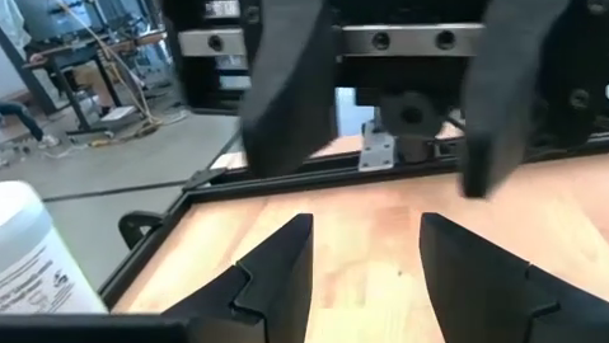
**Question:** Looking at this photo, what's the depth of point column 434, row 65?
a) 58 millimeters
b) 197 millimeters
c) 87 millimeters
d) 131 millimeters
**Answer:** d)

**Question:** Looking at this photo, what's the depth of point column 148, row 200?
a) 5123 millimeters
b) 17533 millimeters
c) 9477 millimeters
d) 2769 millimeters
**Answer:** d)

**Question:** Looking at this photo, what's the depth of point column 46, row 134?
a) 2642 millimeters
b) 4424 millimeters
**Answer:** b)

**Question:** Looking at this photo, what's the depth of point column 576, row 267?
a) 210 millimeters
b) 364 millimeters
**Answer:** b)

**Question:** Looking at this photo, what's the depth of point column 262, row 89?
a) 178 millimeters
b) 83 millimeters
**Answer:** b)

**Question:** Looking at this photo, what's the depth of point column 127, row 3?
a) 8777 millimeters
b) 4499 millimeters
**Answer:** b)

